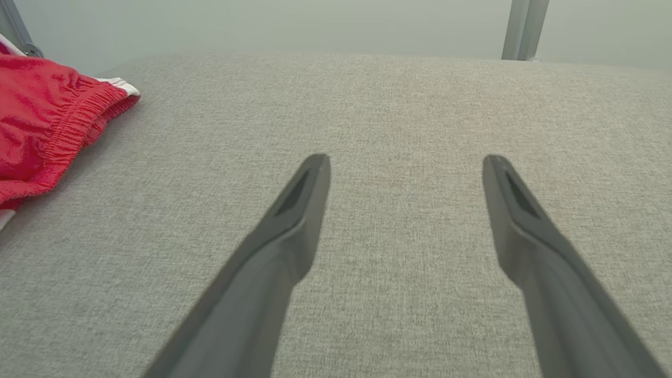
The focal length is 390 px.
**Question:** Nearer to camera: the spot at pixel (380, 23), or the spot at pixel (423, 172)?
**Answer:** the spot at pixel (423, 172)

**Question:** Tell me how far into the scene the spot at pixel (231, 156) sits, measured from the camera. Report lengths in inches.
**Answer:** 10 inches

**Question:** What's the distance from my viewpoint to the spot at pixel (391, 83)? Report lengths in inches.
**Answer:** 13 inches

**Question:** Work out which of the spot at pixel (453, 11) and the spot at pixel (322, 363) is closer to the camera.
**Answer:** the spot at pixel (322, 363)

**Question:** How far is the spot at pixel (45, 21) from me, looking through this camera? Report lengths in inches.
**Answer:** 29 inches

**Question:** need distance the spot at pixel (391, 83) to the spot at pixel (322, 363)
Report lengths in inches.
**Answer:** 9 inches

